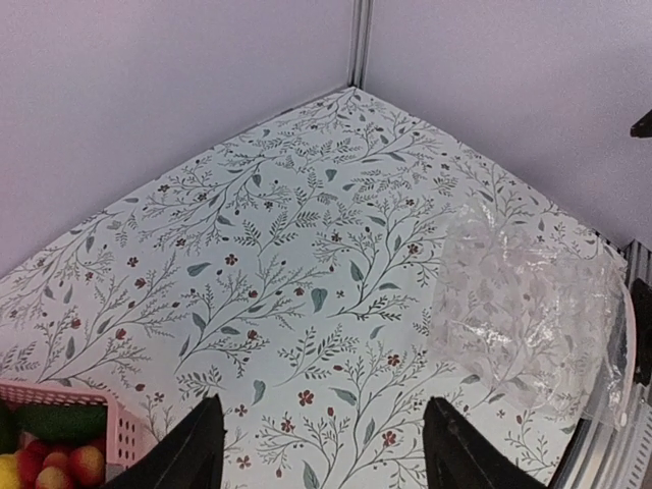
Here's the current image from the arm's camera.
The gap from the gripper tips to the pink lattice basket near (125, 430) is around 277 millimeters.
